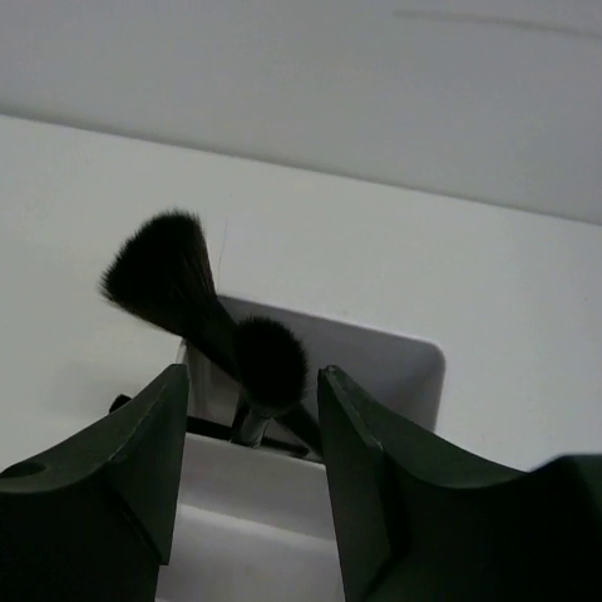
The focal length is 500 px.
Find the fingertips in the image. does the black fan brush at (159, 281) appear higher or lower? higher
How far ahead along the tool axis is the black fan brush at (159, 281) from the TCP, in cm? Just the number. 2.6
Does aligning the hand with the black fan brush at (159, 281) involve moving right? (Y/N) N
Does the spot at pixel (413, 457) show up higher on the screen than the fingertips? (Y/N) N
